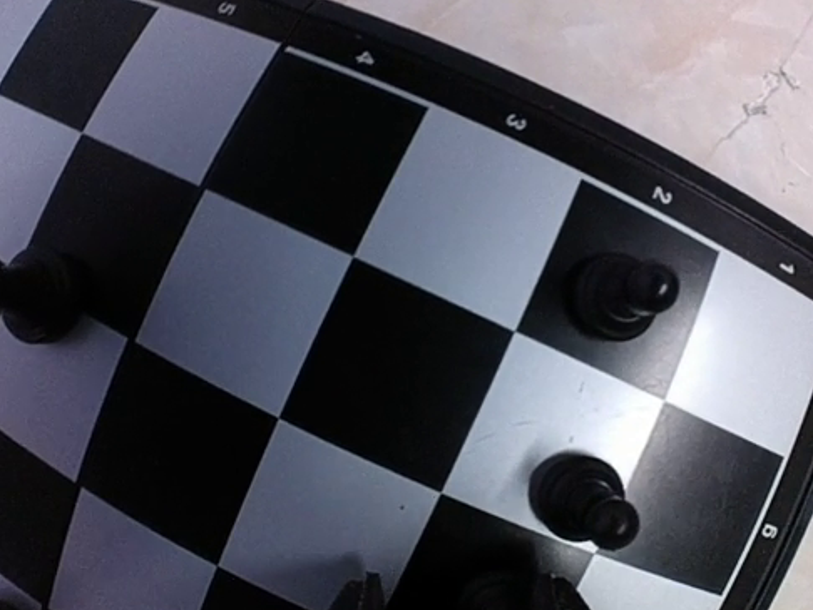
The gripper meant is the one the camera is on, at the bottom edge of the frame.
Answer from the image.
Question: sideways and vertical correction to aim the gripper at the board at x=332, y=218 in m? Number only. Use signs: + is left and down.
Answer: (0.02, -0.06)

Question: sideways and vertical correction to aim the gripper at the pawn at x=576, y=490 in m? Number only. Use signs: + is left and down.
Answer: (-0.02, -0.02)

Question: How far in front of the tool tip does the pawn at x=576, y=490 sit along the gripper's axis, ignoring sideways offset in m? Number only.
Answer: 0.01

